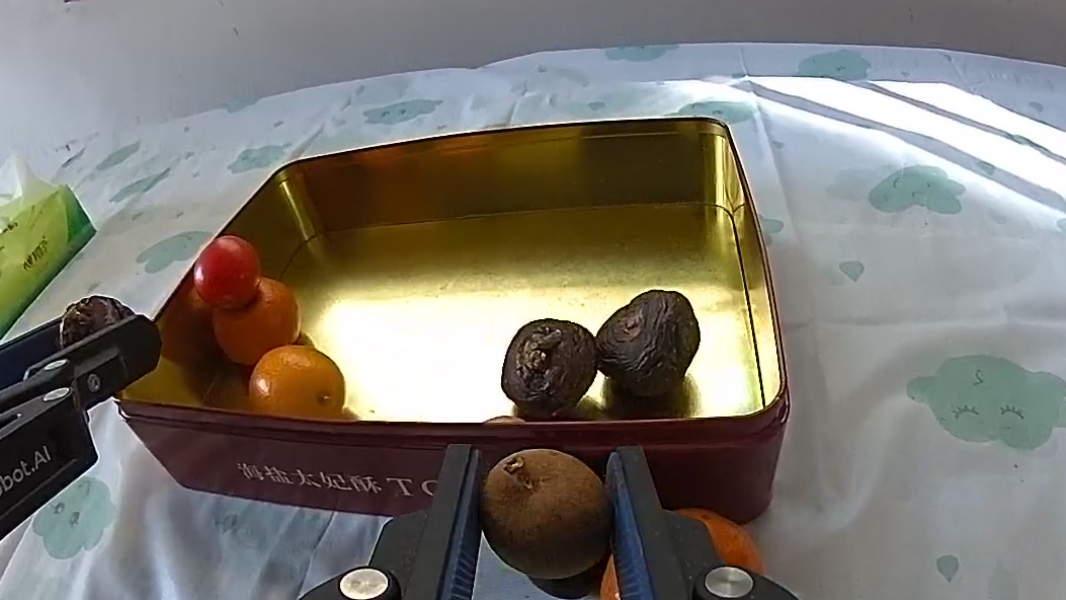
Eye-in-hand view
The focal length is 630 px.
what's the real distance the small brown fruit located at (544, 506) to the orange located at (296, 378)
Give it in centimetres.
approx. 14.4 centimetres
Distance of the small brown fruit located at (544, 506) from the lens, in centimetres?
approx. 10.0 centimetres
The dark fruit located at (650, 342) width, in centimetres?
approx. 3.7 centimetres
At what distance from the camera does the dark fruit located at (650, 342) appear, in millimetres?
approx. 203 millimetres
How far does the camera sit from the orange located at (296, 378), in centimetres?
approx. 21.3 centimetres
